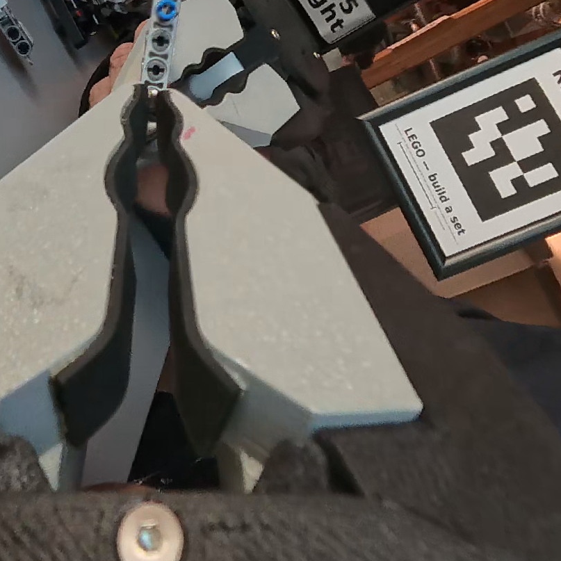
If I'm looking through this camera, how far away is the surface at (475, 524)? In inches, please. 2.6
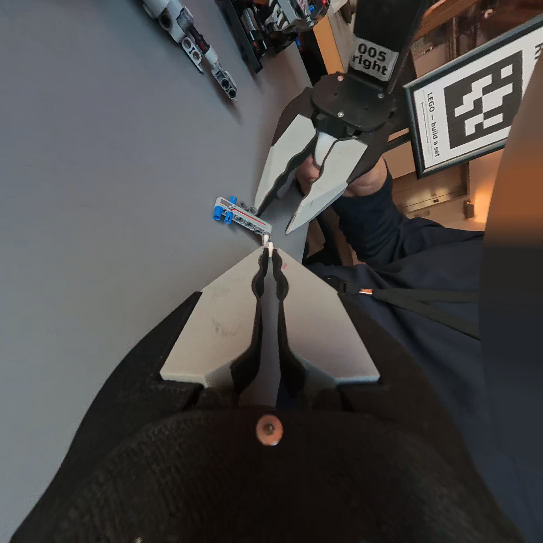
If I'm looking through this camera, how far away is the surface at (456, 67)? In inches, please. 21.6
